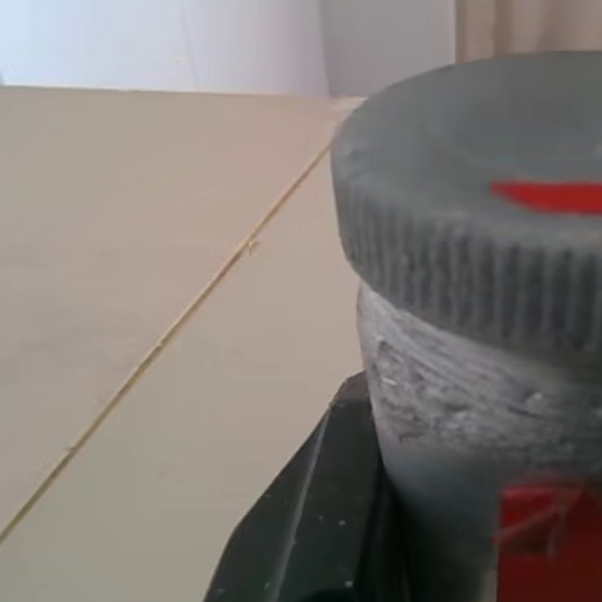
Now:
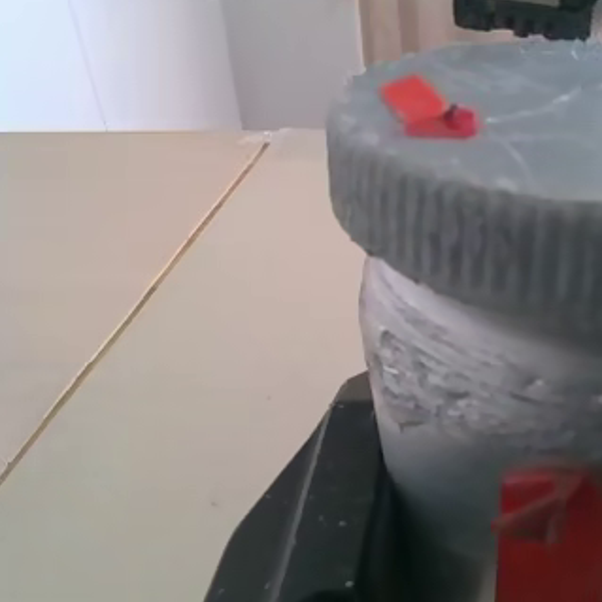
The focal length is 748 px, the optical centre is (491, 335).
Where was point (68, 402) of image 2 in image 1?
[145, 373]
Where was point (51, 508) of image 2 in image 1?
[122, 484]
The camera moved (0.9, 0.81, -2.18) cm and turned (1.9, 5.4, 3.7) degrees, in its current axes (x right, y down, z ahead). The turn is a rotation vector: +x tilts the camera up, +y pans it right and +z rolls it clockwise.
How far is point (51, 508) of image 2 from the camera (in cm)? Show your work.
In image 1: (122, 484)
Lens distortion: too large to triangulate
Depth ≈ 29.2 cm
